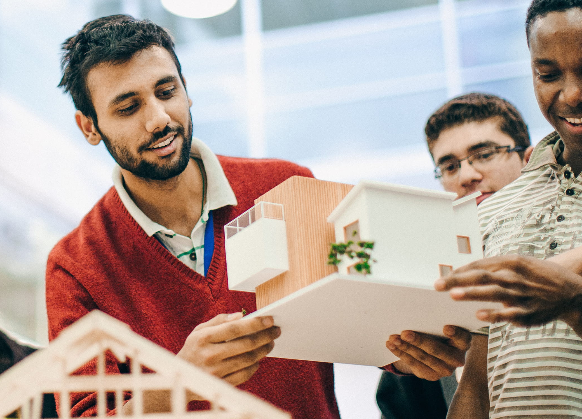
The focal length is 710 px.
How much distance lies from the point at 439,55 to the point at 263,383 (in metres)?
9.45

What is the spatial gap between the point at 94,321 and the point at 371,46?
1070cm

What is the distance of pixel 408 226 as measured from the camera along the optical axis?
2078mm

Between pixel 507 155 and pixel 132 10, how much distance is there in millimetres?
11439

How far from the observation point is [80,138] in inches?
424

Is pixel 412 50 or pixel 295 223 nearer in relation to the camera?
pixel 295 223

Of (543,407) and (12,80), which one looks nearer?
(543,407)

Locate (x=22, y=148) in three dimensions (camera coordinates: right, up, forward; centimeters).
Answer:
(-336, 77, 893)

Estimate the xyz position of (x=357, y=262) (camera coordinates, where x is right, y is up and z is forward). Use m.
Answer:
(0.18, -0.15, 1.98)

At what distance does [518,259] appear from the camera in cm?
174

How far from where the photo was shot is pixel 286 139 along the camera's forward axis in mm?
11802

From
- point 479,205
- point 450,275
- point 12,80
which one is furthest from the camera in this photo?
point 12,80

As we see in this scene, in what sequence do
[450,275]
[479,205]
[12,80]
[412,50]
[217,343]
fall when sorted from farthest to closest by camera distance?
1. [412,50]
2. [12,80]
3. [479,205]
4. [217,343]
5. [450,275]

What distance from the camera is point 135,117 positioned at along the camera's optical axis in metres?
2.90

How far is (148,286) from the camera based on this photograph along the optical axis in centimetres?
288

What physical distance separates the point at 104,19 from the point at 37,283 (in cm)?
662

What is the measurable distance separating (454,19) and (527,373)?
399 inches

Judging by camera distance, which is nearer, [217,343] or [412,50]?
[217,343]

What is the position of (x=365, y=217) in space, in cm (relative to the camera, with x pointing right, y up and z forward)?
(21, -2, 203)

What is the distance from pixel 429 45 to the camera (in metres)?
11.5

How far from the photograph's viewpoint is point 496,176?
3393 mm

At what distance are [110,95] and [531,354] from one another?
6.23 feet

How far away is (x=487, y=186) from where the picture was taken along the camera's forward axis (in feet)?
11.2
